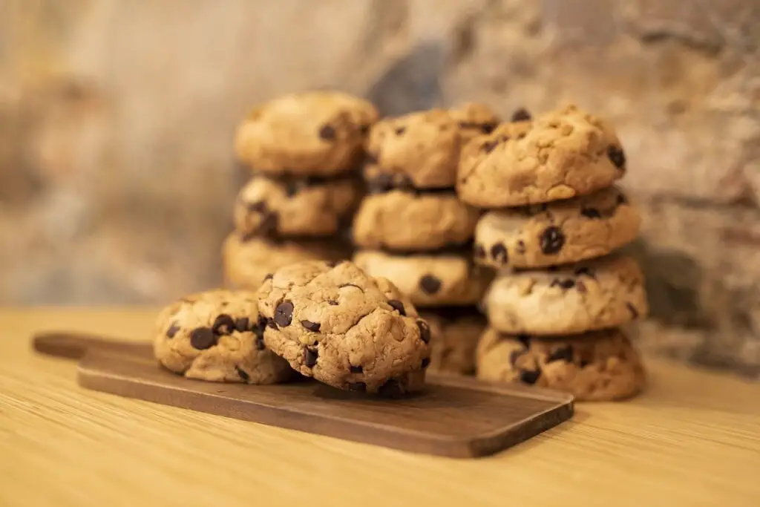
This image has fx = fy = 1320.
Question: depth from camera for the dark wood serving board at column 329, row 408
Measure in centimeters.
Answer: 54.4

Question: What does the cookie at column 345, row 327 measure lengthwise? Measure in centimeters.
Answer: 7.7

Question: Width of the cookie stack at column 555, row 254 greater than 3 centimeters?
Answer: Yes.

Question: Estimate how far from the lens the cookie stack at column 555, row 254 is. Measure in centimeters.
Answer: 59.6

